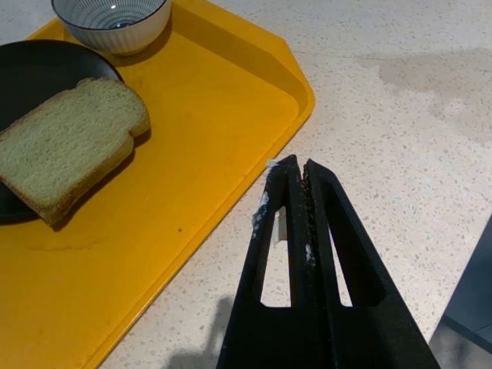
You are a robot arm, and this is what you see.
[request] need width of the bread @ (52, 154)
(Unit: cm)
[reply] 13.3
